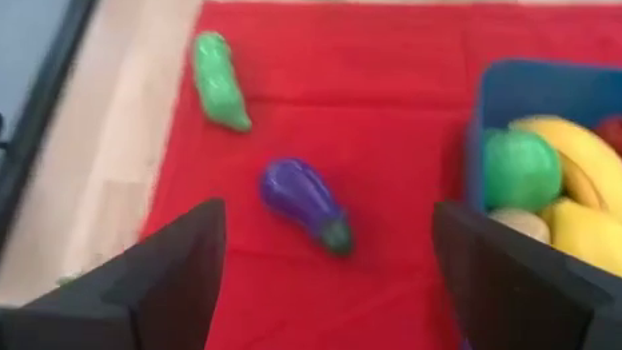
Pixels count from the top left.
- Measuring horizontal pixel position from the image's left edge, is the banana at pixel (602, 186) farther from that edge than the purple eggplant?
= yes
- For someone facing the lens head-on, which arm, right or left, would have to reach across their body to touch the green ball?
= right
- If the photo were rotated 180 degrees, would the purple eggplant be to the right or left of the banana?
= right
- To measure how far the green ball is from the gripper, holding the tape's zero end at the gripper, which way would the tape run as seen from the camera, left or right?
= right
